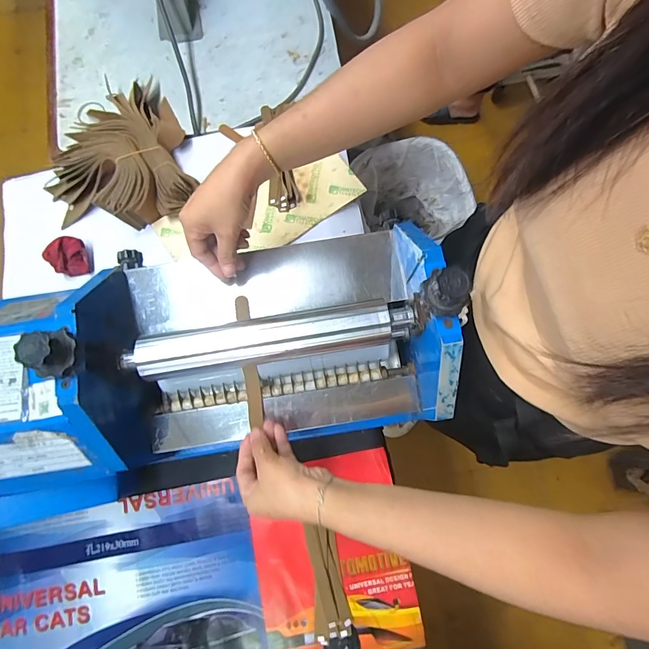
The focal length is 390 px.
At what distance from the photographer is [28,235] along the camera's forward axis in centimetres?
63.0

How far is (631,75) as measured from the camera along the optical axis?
165mm

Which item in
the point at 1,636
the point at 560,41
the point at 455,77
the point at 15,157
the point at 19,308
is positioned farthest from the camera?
the point at 15,157

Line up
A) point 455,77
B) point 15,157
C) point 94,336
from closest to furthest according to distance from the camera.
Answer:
point 455,77 → point 94,336 → point 15,157

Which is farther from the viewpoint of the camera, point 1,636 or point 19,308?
point 1,636

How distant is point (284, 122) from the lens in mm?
363

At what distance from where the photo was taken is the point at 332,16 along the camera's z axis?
0.708 metres

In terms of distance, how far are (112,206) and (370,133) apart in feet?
1.339

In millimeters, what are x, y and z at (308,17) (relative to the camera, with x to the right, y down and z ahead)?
(-29, -563, 712)

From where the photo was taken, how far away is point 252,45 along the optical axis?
69.8 cm

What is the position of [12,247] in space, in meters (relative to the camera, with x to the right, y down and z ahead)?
(-0.506, -0.125, 0.627)

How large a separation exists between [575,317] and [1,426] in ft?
1.549

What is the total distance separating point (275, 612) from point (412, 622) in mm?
178

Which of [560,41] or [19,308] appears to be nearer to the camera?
[560,41]

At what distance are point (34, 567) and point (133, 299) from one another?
402mm

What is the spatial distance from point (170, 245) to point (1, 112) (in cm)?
161.7

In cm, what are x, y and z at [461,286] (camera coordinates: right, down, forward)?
(11.1, -3.1, 31.3)

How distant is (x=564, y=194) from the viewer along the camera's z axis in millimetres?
220

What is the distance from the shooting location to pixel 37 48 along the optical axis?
1.609m

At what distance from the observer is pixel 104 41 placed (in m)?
0.698

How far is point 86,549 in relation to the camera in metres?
0.524

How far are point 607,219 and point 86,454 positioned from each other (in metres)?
0.469

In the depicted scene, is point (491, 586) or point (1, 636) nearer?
point (491, 586)
